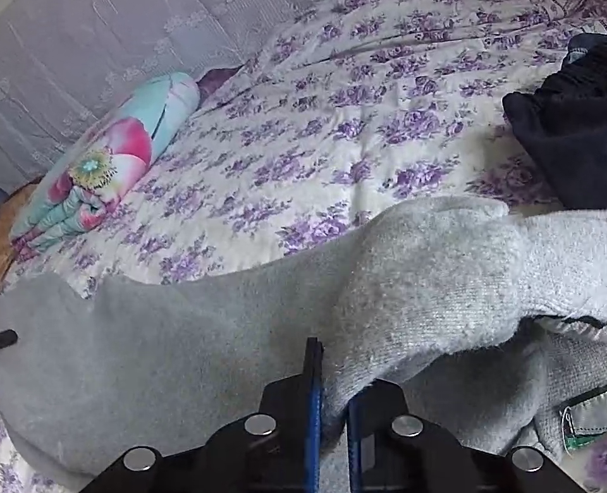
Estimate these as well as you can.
<question>Locate a dark garment with one point. Not visible? Then just say n/a.</question>
<answer>(602, 163)</answer>
<question>Please tell me the depth of point (564, 68) as seen from the camera. I need it in millimetres.</question>
<answer>251 mm</answer>
<question>Point to the purple-flowered bedspread, then give the depth in millimetres. Not visible? Then just say n/a.</question>
<answer>(331, 125), 480 mm</answer>
<question>I'm checking: the folded floral quilt at pixel (116, 157) further than 1000 mm from the camera? Not visible? Then just say n/a.</question>
<answer>No</answer>
